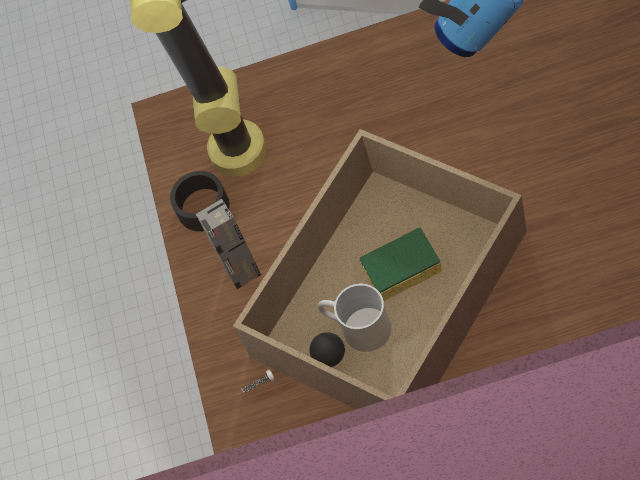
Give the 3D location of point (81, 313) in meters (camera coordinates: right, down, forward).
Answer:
(-0.544, 0.168, 3.490)

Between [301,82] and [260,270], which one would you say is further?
[301,82]

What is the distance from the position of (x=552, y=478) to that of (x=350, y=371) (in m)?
0.469

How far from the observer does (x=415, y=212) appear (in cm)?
257.2

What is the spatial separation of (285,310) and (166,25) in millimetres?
525

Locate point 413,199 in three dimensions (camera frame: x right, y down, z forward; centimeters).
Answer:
(15.8, -6.8, 258.4)

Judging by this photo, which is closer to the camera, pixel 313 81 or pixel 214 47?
pixel 313 81

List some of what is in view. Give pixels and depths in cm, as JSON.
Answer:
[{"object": "ball", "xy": [327, 349], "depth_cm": 242.1}, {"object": "jar", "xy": [475, 24], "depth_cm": 238.0}]

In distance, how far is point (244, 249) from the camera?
248.6 cm

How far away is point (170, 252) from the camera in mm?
2628

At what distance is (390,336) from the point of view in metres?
2.471

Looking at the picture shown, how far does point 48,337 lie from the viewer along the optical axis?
11.403ft

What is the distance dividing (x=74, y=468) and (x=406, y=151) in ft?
4.050

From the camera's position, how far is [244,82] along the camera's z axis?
2769 mm

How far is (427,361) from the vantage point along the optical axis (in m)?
2.328

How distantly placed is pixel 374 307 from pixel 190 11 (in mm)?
1575

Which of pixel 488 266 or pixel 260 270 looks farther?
pixel 260 270

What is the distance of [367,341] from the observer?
243.3cm
